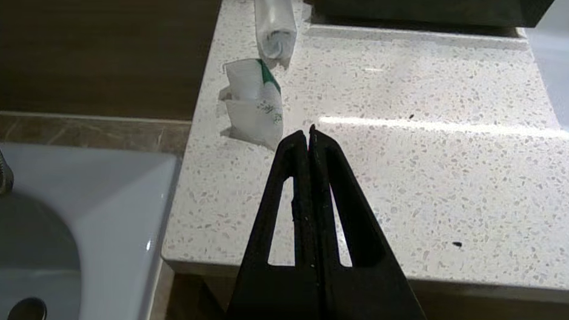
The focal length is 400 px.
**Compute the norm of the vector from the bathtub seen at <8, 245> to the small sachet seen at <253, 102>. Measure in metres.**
0.736

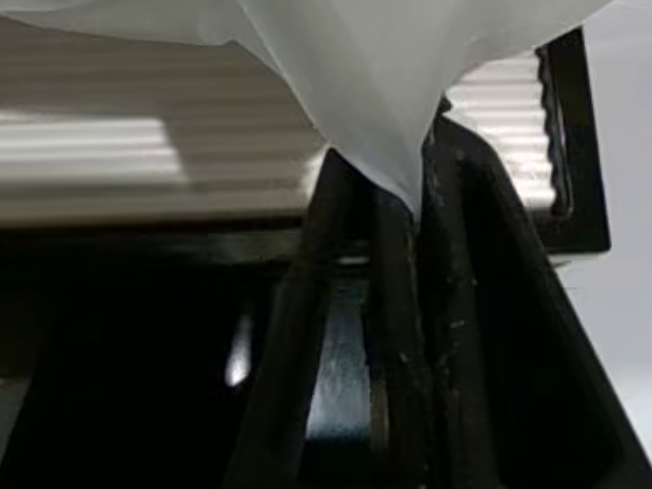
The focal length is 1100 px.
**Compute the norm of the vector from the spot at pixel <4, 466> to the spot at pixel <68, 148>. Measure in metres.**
0.076

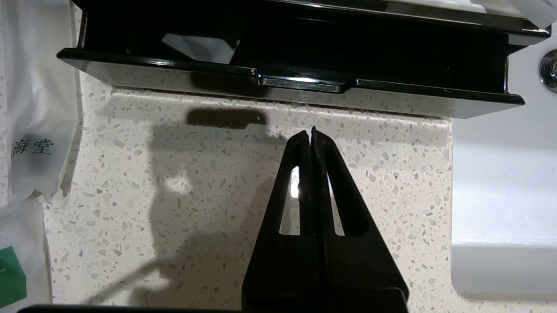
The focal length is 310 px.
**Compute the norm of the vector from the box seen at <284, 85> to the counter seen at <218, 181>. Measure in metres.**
0.074

